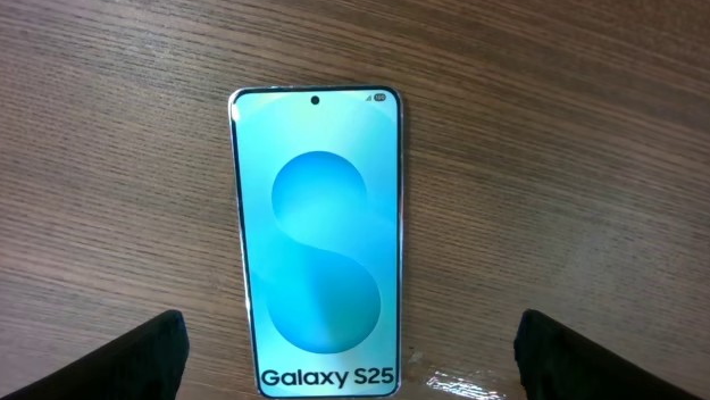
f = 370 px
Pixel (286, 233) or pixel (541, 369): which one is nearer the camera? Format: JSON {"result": "pixel (541, 369)"}
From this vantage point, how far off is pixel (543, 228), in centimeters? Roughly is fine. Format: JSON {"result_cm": 17}
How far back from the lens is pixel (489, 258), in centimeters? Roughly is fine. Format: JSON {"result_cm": 17}
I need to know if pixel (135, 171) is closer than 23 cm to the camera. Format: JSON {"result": true}
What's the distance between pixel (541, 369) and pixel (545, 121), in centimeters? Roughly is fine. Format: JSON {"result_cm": 11}
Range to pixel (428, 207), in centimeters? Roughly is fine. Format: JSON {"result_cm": 17}
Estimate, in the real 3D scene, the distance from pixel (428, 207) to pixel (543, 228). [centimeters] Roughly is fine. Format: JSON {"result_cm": 6}
